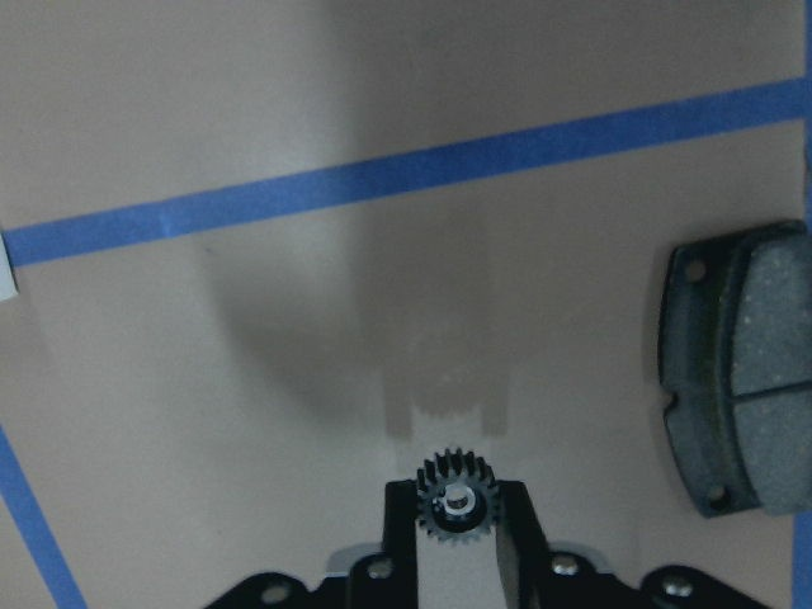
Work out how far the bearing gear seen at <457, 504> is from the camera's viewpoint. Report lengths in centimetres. 14.9 centimetres
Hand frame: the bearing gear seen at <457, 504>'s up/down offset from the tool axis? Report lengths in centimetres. 0.9 centimetres up
